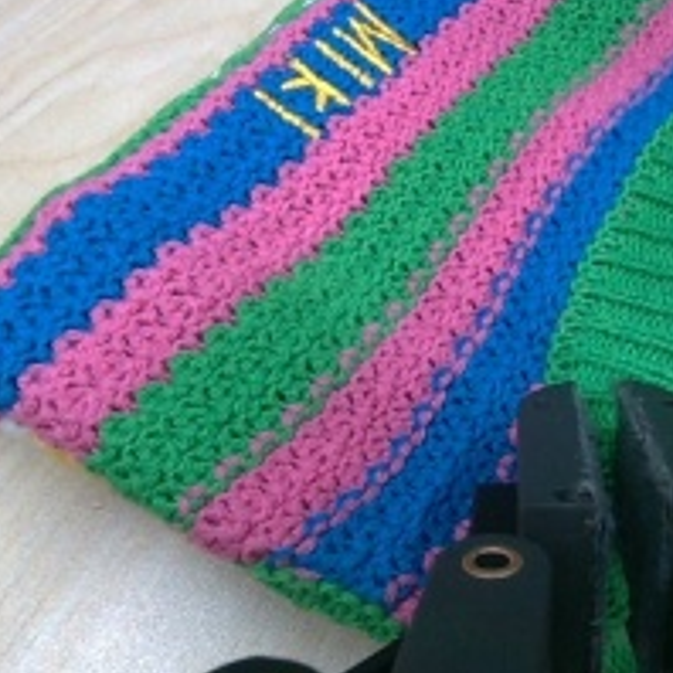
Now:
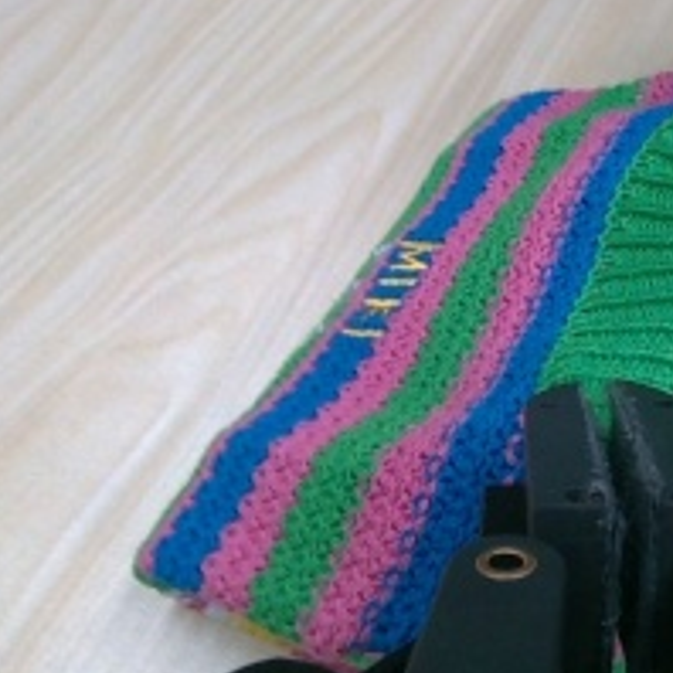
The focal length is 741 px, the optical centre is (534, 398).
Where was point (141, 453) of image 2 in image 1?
hidden
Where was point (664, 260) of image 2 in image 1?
moved
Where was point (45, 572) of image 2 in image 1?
out of view
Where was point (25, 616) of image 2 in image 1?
out of view
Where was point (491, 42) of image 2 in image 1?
out of view
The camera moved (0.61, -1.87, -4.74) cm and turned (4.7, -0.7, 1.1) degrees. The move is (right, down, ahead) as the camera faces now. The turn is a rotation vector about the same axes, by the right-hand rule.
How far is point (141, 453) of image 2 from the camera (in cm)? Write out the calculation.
In image 1: hidden, so can't triangulate
Depth ~ 18.6 cm
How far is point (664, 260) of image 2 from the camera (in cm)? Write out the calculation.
In image 1: it moved, so can't triangulate
Depth ~ 11.9 cm
